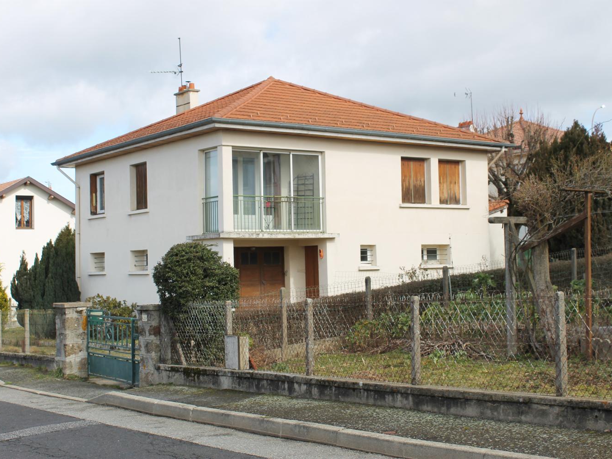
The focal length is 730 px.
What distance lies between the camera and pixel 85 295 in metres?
23.8

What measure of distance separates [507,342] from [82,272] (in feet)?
59.1

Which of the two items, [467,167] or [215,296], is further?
[467,167]

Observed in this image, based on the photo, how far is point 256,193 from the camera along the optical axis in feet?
65.0

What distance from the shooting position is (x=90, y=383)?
1332 centimetres

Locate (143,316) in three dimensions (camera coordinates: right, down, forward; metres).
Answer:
(-2.71, 1.44, 12.09)

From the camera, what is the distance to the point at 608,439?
6.62 metres

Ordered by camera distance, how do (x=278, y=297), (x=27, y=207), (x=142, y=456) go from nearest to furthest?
(x=142, y=456)
(x=278, y=297)
(x=27, y=207)

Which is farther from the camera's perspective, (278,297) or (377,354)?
(278,297)

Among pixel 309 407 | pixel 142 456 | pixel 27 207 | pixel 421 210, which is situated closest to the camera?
pixel 142 456

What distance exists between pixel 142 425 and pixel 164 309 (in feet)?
9.96

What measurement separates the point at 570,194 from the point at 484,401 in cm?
510

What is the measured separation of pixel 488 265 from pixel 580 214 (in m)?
12.9

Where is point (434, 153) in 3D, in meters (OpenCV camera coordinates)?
(3.96, -2.35, 22.48)

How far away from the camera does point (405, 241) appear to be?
2178cm

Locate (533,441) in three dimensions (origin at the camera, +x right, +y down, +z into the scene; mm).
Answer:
(2097, 1955, 6751)

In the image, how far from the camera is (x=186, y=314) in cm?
1184

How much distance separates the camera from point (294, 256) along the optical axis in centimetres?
2131

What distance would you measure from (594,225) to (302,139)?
8.00 m

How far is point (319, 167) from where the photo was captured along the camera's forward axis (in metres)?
20.5

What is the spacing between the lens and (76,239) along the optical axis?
961 inches

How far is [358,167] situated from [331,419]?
44.1ft

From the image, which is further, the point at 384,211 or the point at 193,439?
the point at 384,211
